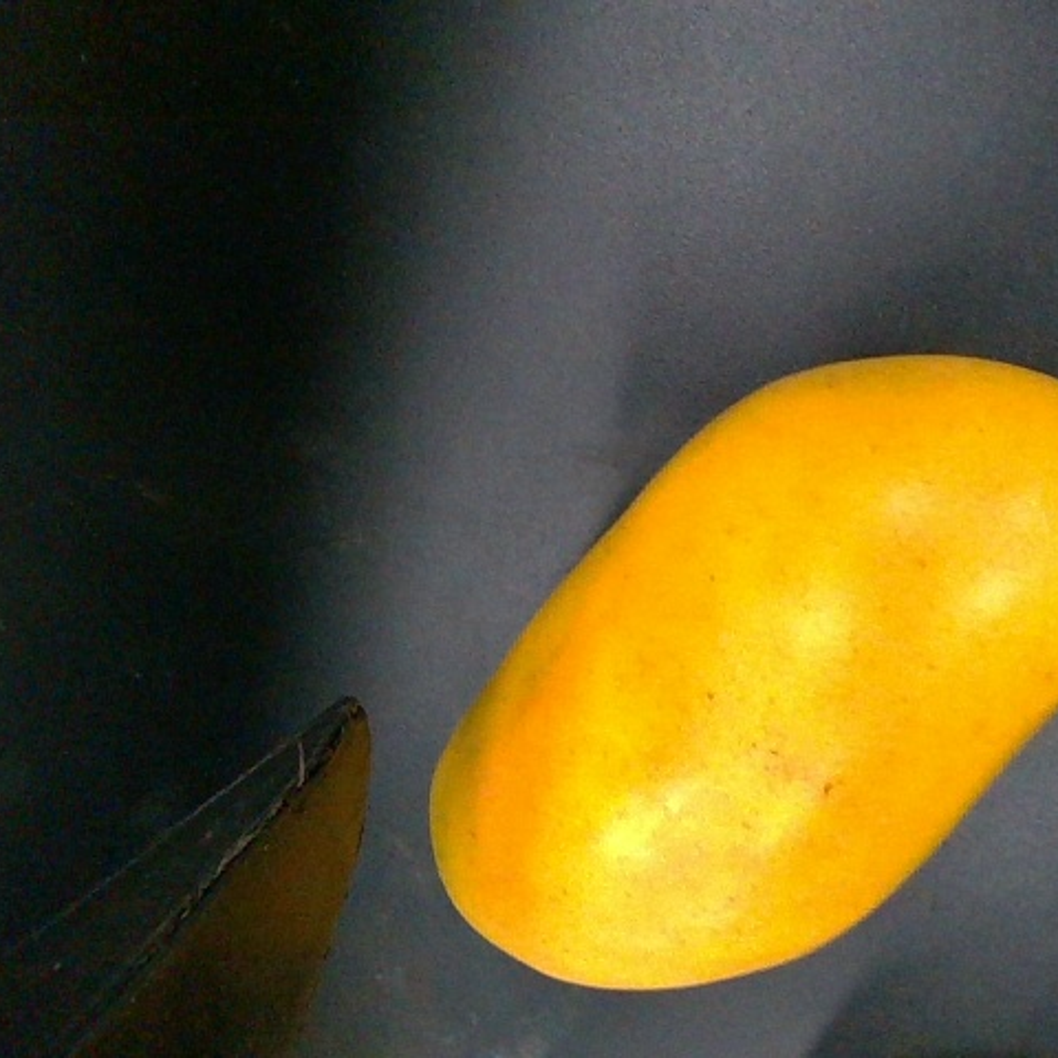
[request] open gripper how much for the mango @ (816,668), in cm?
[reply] Maybe 5.7cm.
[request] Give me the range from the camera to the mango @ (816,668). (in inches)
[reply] It's 3.8in away.
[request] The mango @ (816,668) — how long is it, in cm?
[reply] It's 10.2cm long.
